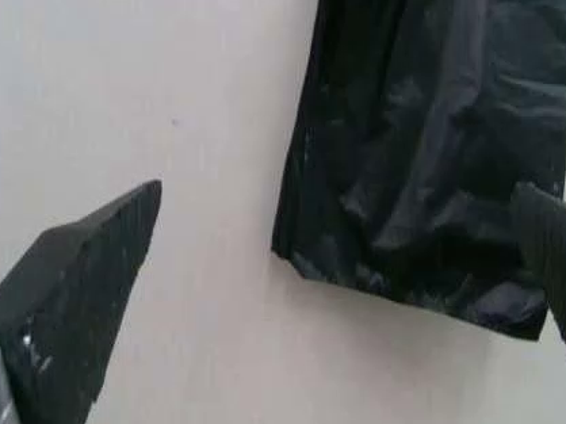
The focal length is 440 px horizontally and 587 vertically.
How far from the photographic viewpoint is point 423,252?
486 mm

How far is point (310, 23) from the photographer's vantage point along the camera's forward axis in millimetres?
518

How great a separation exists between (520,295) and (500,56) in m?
0.191

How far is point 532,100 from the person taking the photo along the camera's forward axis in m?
0.445

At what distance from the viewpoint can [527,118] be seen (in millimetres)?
444

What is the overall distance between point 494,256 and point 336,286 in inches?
7.64

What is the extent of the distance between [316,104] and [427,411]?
0.348 meters

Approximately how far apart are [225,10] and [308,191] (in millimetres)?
186

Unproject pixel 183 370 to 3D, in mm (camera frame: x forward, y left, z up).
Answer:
(571, 126, -151)

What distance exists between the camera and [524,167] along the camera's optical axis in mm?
439

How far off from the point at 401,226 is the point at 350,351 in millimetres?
157

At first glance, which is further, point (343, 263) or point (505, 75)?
point (343, 263)

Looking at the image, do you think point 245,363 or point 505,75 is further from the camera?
point 245,363

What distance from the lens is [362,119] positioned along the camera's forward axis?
1.690ft

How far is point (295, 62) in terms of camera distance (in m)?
0.524

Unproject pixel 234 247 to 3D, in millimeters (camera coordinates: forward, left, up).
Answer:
(553, 59, -33)

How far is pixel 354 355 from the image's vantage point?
581 millimetres

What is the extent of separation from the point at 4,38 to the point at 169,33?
0.184 meters

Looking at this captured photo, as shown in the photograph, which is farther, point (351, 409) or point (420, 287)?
point (351, 409)

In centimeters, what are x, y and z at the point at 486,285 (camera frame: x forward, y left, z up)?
(46.1, -21.7, -5.8)

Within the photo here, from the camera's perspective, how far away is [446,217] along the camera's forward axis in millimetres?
473
